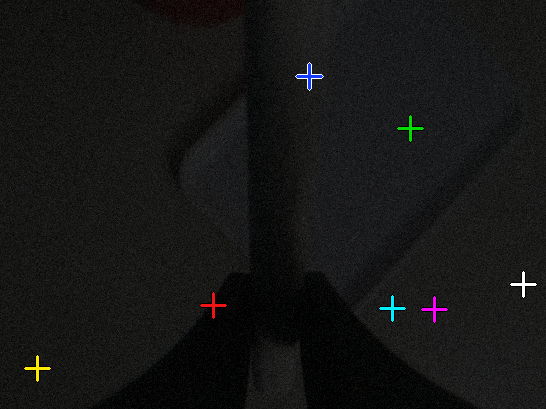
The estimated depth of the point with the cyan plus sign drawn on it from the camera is 36.7 centimeters.
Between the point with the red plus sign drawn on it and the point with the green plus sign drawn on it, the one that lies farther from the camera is the point with the green plus sign drawn on it.
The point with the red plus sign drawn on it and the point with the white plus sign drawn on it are 38.2 centimeters apart.
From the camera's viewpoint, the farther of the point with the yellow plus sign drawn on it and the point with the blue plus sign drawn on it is the point with the yellow plus sign drawn on it.
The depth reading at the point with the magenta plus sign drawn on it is 37.3 centimeters.
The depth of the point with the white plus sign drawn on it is 38.6 centimeters.
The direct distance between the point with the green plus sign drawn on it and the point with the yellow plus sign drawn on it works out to 35.8 centimeters.
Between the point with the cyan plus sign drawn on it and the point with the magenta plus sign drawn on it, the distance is 3.9 centimeters.
